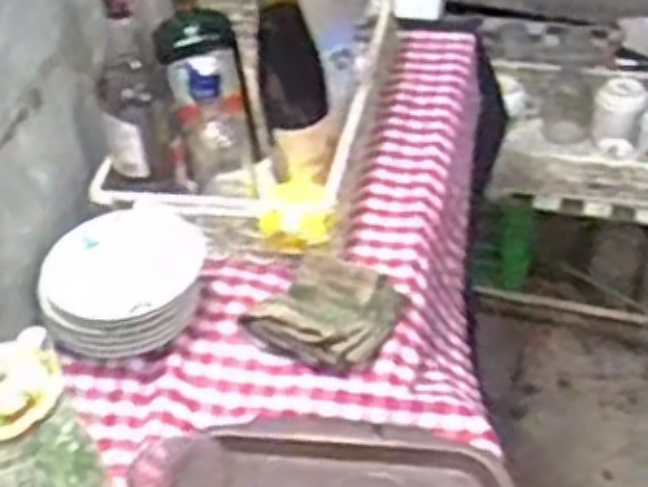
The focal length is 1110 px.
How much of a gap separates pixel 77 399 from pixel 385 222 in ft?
1.212

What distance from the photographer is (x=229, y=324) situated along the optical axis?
1.082 m

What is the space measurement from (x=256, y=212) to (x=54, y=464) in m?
0.368

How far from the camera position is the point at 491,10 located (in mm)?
2173

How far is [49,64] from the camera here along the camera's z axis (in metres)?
1.126

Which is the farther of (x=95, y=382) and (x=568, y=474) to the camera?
(x=568, y=474)

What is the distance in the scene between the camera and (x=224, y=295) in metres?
1.113

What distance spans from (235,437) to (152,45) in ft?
1.407

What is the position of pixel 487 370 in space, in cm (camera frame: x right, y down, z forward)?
(29.5, 22.9, 200.8)

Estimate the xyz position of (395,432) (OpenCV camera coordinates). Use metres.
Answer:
(0.065, 0.172, 1.012)

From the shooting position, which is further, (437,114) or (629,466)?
(629,466)

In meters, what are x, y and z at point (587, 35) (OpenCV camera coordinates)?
(0.475, -0.374, 2.019)

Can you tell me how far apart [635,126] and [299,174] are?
0.795 m

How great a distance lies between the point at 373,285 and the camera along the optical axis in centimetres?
105.9

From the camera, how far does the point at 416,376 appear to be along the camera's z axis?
1.051 m

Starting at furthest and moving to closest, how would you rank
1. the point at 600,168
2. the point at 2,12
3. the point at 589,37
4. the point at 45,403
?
the point at 589,37 > the point at 600,168 > the point at 2,12 > the point at 45,403

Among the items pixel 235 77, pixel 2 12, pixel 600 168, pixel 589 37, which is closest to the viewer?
pixel 2 12

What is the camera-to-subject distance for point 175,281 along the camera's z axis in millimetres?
1059

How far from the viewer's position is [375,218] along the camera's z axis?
46.73 inches

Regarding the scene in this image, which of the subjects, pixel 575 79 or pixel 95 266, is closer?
pixel 95 266

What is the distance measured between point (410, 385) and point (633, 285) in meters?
1.307

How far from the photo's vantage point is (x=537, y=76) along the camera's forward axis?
190.2 cm

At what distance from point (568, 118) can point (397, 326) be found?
92.1 centimetres
